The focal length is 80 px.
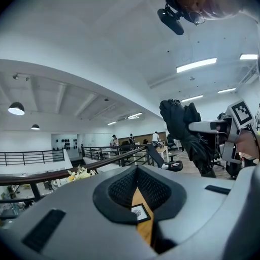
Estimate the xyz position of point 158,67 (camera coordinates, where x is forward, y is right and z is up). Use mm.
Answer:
(2240, 1038, 2332)

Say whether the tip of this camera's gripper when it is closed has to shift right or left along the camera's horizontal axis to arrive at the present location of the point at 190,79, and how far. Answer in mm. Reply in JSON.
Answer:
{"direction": "right", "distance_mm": 2030}

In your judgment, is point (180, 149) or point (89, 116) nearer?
point (180, 149)

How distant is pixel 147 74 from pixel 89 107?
3837 mm

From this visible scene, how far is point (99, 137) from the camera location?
636.9 centimetres

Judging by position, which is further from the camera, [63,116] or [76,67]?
[63,116]

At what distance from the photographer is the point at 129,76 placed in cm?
193.0

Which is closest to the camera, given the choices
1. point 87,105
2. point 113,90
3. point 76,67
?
point 76,67

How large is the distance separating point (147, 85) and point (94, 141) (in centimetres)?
568.4

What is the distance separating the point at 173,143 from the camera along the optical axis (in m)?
4.884

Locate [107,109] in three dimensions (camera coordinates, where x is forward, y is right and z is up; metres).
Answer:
(4.855, -1.457, 1.348)

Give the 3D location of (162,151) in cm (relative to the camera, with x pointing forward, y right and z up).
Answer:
(232.7, 104.5, -69.3)

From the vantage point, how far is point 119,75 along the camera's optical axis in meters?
1.578

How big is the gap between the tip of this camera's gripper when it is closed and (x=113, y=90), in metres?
1.480

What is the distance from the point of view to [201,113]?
3890 mm

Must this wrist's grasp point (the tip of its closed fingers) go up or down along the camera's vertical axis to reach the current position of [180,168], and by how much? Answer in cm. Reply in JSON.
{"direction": "down", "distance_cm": 81.8}

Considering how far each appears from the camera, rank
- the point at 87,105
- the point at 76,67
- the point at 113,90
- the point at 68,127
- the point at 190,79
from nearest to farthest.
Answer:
the point at 76,67 < the point at 113,90 < the point at 190,79 < the point at 87,105 < the point at 68,127

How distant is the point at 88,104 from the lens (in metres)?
4.088

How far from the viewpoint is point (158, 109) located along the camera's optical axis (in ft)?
11.989

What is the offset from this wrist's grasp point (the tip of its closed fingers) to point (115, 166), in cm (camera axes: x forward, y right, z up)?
(299.9, -64.6, -153.8)

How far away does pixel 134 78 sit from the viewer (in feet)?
7.124

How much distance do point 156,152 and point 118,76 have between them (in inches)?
86.59

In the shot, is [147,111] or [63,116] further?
[63,116]

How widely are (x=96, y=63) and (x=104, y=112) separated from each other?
438.6cm

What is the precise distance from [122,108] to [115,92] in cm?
376.5

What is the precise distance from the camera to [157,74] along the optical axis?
261.4 centimetres

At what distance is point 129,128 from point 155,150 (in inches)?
184.66
